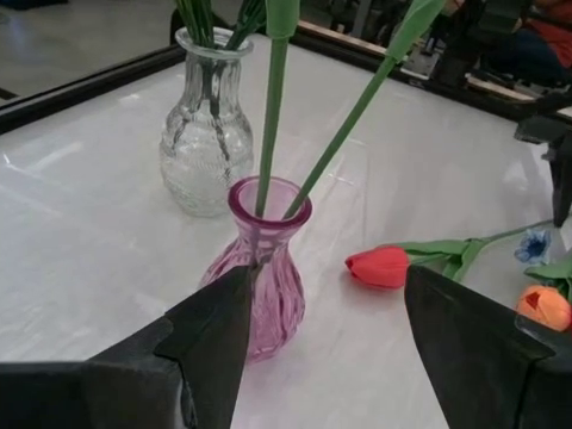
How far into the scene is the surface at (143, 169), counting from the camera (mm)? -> 355 millimeters
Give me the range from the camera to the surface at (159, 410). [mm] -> 52 millimeters
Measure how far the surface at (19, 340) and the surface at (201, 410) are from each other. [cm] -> 20.7 centimeters
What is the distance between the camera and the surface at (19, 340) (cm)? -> 21.9 centimeters
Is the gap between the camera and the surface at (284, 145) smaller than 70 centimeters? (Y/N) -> Y
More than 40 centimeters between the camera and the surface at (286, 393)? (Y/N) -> N
